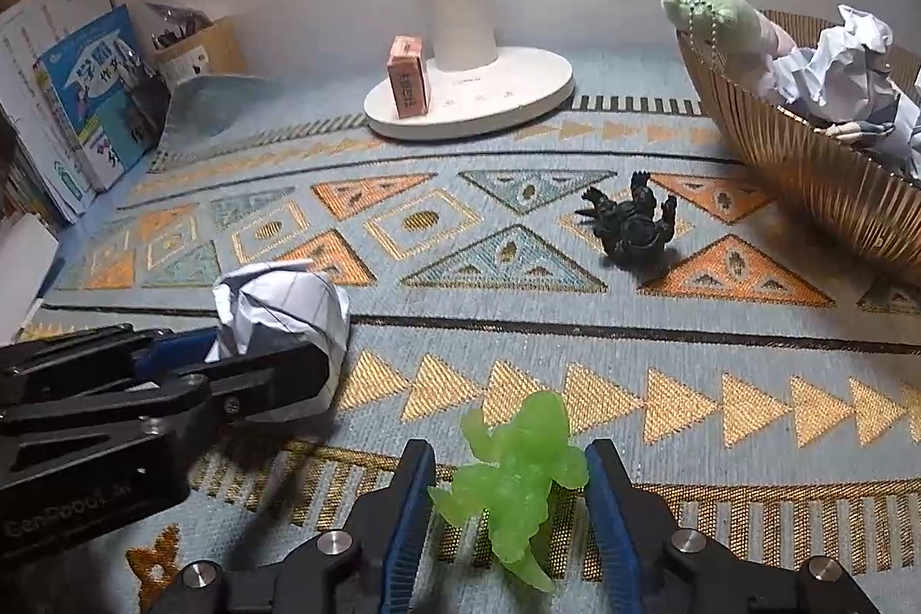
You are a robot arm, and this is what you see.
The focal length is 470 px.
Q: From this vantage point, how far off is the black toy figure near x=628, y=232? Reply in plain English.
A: Approximately 18.0 cm.
